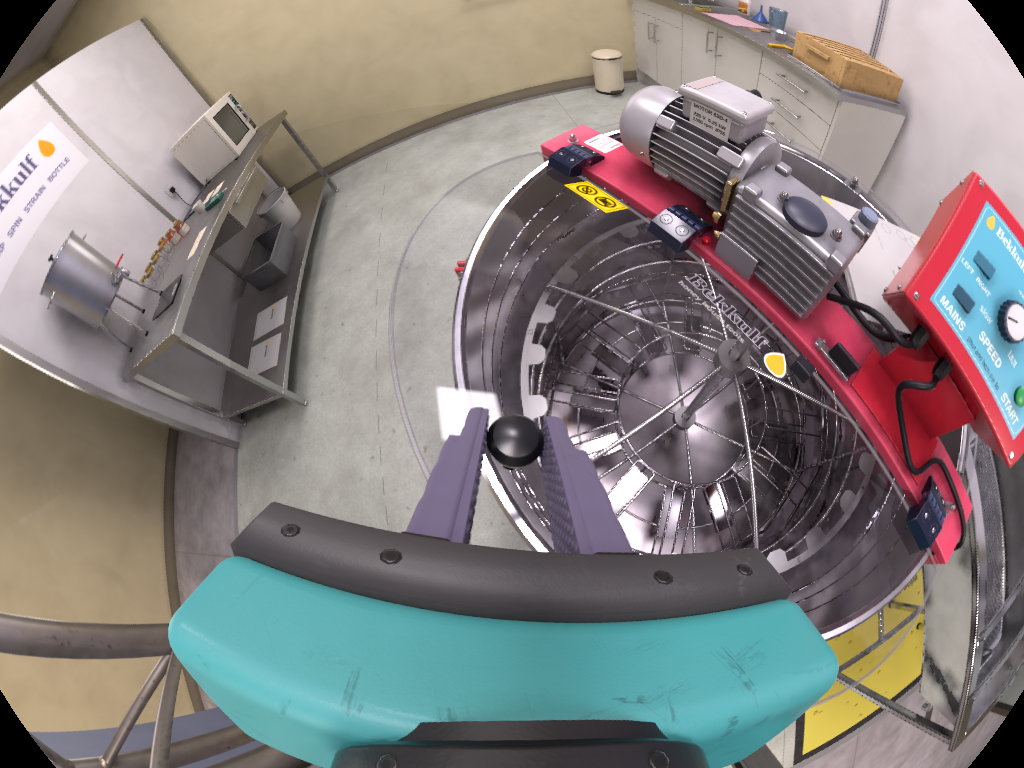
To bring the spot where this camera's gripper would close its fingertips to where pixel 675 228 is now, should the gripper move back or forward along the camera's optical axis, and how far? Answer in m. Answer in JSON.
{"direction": "forward", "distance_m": 0.139}

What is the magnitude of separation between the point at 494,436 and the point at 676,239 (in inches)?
12.15

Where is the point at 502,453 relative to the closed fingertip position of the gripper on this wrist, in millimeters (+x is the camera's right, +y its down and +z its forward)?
(-6, 8, -27)

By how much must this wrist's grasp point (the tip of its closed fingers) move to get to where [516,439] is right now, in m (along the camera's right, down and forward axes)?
(0.001, 0.001, -0.025)

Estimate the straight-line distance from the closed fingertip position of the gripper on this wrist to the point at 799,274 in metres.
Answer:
0.308

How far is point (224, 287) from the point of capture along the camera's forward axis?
1.870 metres

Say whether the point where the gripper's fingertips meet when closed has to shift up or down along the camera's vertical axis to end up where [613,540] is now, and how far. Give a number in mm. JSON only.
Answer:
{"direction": "down", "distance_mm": 18}

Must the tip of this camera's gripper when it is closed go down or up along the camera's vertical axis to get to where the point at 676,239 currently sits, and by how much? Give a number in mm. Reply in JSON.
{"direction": "up", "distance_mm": 185}

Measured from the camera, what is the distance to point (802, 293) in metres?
0.263

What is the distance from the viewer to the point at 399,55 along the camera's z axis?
185.0 cm

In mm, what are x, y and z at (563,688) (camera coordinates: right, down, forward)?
(8, 45, 39)

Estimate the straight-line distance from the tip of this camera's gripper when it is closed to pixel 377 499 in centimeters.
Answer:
147.3

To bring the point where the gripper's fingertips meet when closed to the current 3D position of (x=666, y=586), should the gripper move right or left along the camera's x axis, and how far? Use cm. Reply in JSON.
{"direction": "right", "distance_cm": 3.2}

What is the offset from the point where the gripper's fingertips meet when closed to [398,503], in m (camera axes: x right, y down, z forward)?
(-0.489, 0.486, 1.229)

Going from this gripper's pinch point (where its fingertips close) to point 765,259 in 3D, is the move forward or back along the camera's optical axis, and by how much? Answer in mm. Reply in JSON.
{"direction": "forward", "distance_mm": 78}

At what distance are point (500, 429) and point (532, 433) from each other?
1.7 centimetres

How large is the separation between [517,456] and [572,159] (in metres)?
0.426

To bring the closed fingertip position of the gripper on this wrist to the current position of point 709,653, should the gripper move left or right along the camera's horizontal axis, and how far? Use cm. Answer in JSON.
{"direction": "right", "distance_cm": 3.3}

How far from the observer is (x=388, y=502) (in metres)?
1.447

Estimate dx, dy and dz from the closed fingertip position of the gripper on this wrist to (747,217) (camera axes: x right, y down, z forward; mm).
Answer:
(229, -191, 67)
